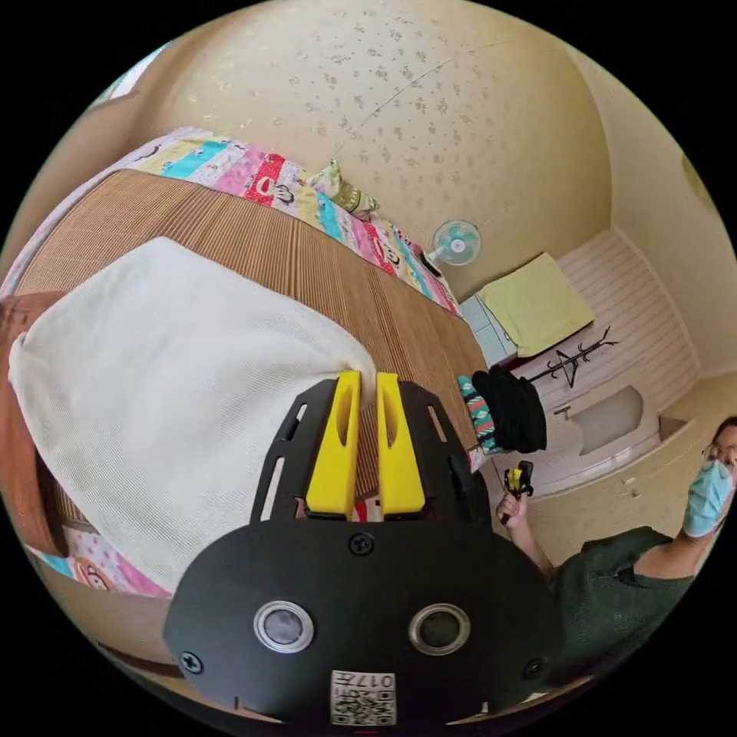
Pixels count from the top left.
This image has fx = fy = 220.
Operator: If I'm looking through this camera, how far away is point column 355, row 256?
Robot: ~88.8 cm.
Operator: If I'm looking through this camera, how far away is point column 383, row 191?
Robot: ~129.2 cm.
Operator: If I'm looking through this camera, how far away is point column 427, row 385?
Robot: ~78.8 cm.
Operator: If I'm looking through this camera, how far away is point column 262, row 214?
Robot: ~57.2 cm.
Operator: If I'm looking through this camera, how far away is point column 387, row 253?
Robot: ~118.1 cm.
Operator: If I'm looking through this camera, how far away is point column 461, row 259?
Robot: ~162.7 cm.
